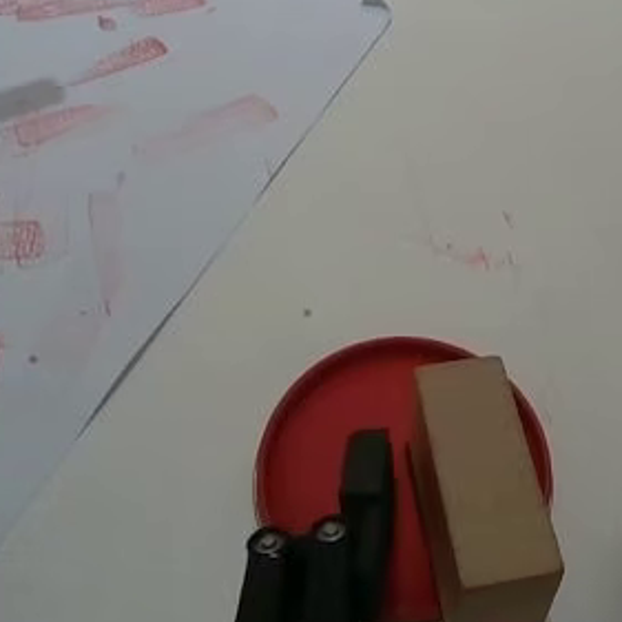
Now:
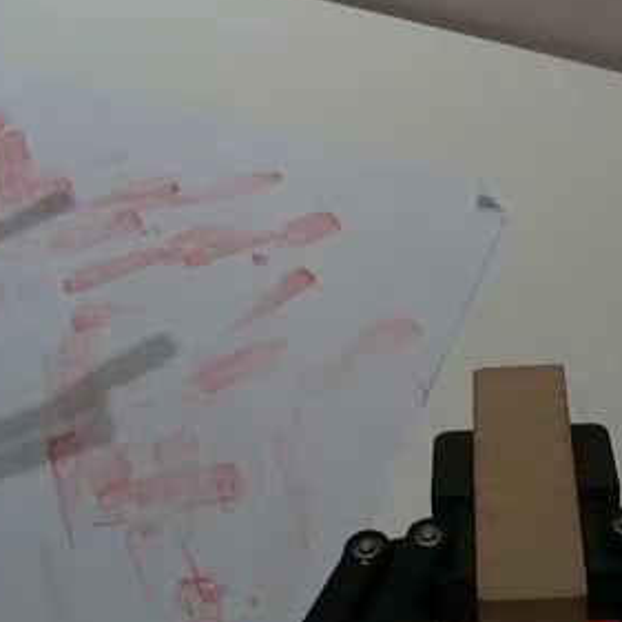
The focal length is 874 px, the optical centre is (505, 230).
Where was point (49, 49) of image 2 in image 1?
out of view
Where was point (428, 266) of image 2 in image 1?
[297, 54]
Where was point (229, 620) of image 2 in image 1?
[2, 380]
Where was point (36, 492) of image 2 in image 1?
out of view
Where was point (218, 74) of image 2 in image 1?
out of view
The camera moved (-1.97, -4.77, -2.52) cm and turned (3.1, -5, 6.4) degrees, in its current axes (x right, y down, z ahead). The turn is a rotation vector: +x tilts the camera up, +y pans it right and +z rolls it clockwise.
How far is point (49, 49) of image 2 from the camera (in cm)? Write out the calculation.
Match in image 1: out of view, so can't triangulate
Estimated depth ≈ 38.8 cm
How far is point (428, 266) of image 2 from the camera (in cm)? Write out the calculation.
Match in image 1: (297, 54)
Lens distortion: small
Without the rotation = (297, 54) rotated by (-3.1, 5, -6.4) degrees = (362, 125)
Disparity in y = 125 - 266 = -141 px
Pixels from centre = 125 - 230 = -105 px
Depth = (focal length * move down - pixels from centre * move ahead) / disparity = (874 * (-4.77) - (-105) * (-2.52)) / (-141) = (-4168.98 - 264.6) / (-141) = -4433.58 / (-141) = 31.4 cm
